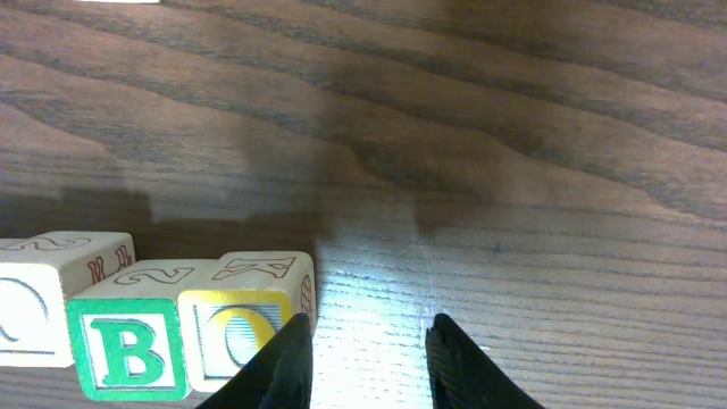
fingers to the block at column 59, row 261 how far
Tell me briefly. It measures 83 millimeters.
In which lateral direction, left or right, does the cube at column 122, row 312 sit relative to the gripper? Tell me briefly. Should be left.
Estimate depth: the cube at column 122, row 312. Tell me briefly. 95 millimeters or so.
